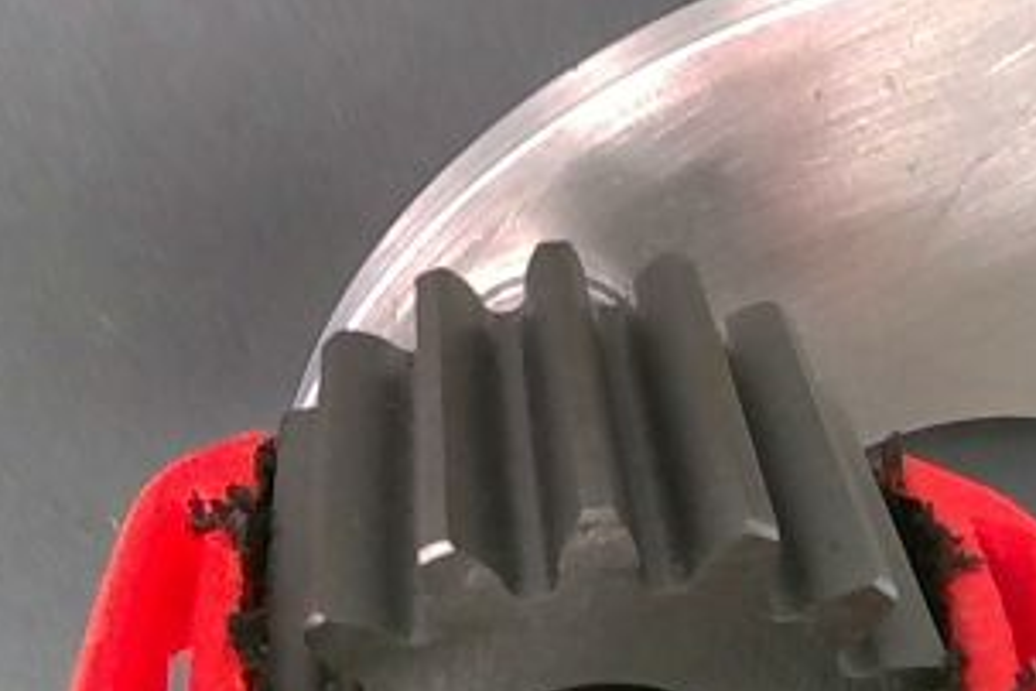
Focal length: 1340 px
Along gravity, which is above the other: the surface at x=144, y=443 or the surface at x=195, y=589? surface at x=195, y=589
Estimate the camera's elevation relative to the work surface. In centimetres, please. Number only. 10.1
